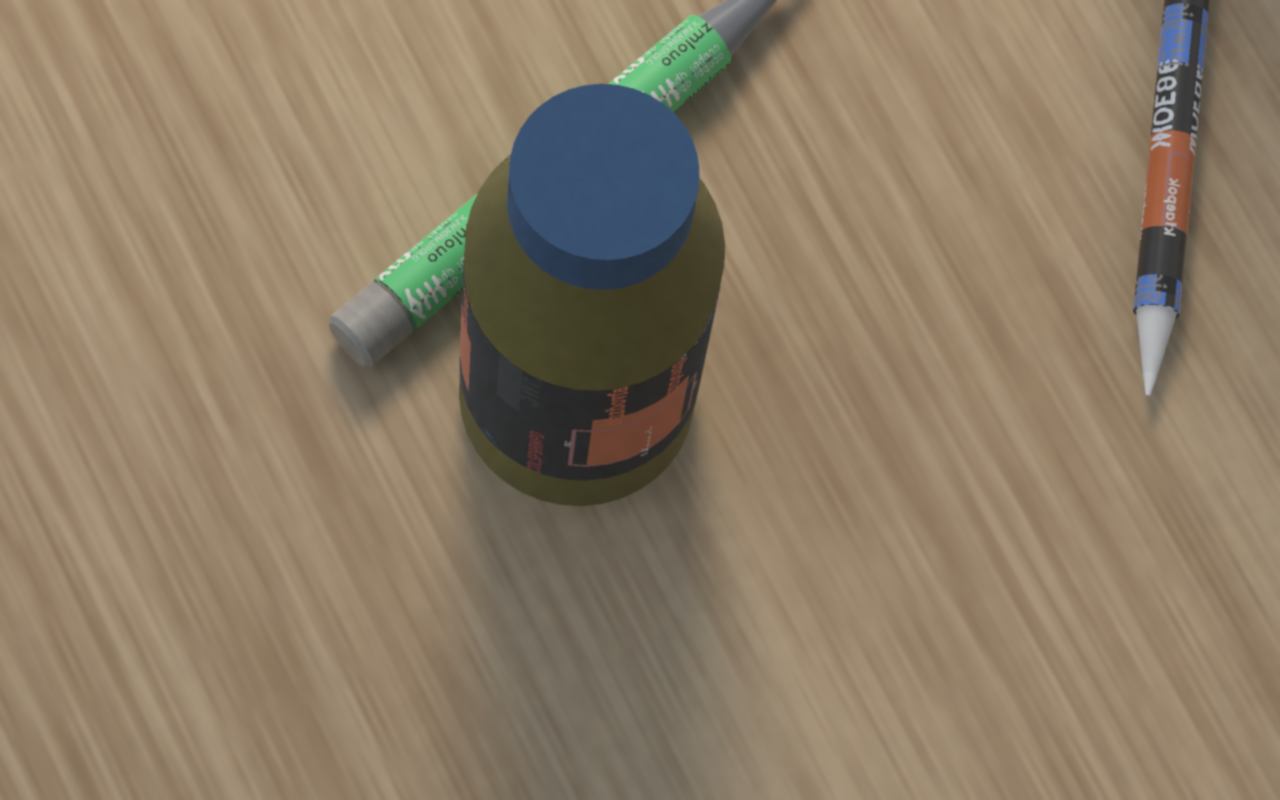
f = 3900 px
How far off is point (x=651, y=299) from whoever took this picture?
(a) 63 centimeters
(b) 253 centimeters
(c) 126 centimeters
(a)
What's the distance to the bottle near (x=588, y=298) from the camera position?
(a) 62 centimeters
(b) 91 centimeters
(a)
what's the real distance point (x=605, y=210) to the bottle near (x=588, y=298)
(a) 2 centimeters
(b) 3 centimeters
(a)
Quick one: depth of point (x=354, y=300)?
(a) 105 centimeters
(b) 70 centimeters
(b)
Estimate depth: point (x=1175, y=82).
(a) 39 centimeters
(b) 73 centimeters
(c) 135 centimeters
(b)
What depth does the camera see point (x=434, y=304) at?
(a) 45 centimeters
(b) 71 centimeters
(b)
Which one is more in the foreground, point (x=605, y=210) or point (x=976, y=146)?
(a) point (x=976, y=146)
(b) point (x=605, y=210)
(b)
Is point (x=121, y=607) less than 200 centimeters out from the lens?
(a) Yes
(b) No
(a)
